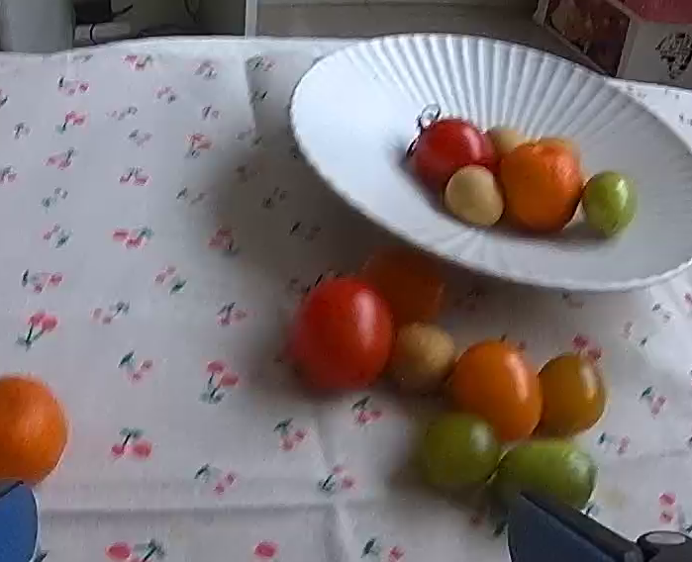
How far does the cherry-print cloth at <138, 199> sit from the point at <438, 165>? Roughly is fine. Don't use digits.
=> One hundred forty-five millimetres
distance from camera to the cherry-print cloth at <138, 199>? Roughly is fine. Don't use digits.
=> Three hundred forty-five millimetres
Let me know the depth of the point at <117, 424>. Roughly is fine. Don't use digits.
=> Two hundred fifty-two millimetres
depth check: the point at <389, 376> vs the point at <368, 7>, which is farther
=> The point at <368, 7>
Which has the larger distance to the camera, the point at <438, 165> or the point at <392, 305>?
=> The point at <438, 165>
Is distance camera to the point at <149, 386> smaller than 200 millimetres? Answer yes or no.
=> No
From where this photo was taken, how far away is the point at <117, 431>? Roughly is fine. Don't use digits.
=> Two hundred fifty millimetres
